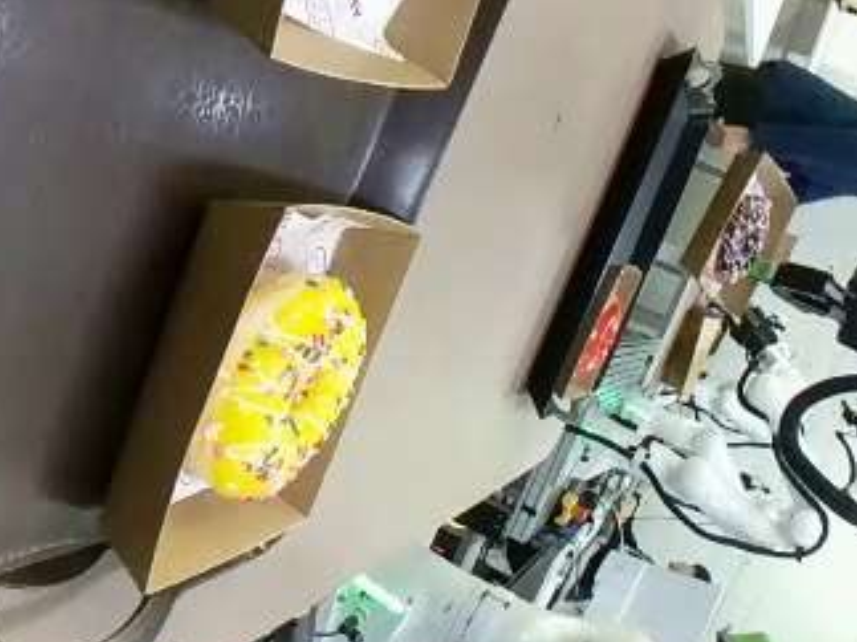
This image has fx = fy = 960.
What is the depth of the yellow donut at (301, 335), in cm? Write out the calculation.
Real size ≈ 9.5 cm
Opposite edges: (239, 501), (327, 276)
Size in pixels = √((327 - 239)² + (501 - 276)²) = 242 px
Distance = focal length · real size / size in pixels = 960 · 9.5 / 242 = 37.7 cm
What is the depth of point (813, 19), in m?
3.87
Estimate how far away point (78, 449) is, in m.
0.31
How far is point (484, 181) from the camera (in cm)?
58.1
